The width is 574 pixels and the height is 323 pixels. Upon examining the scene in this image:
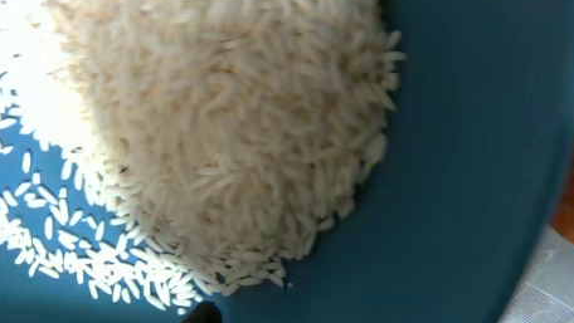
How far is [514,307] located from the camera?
0.09 meters

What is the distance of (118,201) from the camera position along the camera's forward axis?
10.7 centimetres

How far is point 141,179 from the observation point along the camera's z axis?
103 millimetres

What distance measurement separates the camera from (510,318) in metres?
0.09

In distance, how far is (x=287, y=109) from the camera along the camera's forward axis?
8.8 centimetres

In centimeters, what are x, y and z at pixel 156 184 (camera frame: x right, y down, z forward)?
(-3.3, 0.6, 10.2)

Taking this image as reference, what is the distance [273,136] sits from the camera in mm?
90

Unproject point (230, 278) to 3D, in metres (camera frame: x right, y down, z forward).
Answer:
(-0.014, 0.030, 0.104)

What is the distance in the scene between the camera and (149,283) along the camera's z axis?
0.360ft

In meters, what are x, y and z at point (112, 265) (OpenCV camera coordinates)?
(-0.048, 0.029, 0.112)

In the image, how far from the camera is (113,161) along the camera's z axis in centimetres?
10.5

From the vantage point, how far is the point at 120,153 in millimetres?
104
